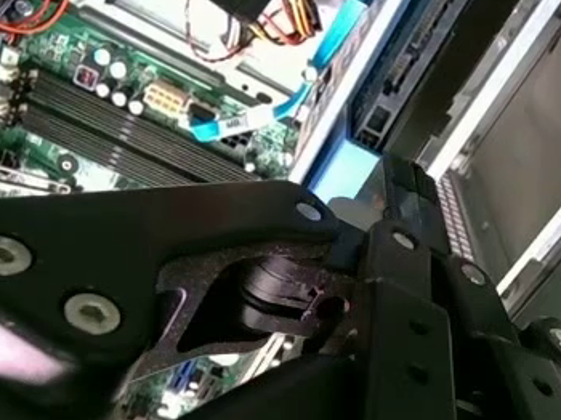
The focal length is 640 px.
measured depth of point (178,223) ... 10 cm.
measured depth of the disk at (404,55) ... 19 cm.
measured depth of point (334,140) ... 21 cm.
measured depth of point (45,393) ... 7 cm.
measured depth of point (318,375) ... 9 cm.
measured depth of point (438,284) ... 12 cm.
